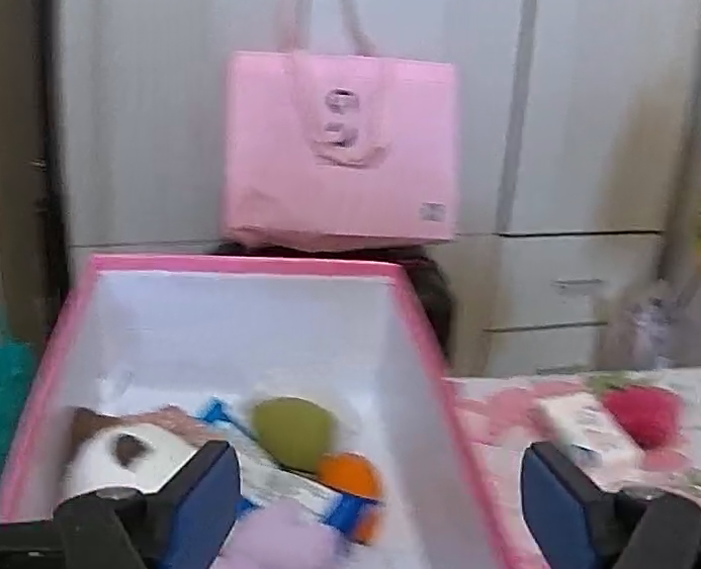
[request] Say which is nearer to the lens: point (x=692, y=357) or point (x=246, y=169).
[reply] Point (x=246, y=169)
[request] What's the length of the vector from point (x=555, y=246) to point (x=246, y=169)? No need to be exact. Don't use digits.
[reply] Five hundred ninety-seven millimetres
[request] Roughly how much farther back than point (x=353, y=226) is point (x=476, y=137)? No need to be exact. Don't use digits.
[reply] One hundred fifty-six millimetres
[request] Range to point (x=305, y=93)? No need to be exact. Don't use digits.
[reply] One thousand seven millimetres
